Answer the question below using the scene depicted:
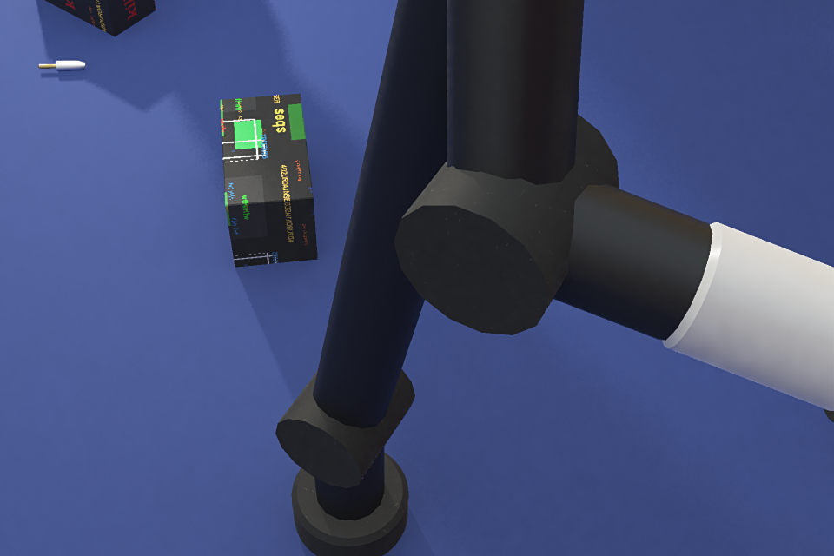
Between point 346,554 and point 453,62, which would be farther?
point 346,554

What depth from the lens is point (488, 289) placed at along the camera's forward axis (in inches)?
15.24

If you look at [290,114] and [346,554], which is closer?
[346,554]

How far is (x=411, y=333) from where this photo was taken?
1.900 feet

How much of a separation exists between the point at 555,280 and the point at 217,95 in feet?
2.489

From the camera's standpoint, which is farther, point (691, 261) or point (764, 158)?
point (764, 158)

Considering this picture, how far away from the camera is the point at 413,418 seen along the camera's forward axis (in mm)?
826

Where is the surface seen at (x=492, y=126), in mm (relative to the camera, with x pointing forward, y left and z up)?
(369, -25, 51)

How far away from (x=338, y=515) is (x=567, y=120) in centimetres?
42.3

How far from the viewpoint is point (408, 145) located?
0.448m

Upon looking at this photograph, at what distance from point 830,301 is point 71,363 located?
63.0cm

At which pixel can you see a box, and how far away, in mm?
(268, 181), 886 mm

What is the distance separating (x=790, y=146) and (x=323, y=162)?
0.446m

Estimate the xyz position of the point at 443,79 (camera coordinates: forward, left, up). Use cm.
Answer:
(41.5, -1.0, 7.6)

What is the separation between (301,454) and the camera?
2.189 ft

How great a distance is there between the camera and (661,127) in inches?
41.53

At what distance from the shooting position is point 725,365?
0.397 meters

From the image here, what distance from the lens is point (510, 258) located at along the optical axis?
370 millimetres
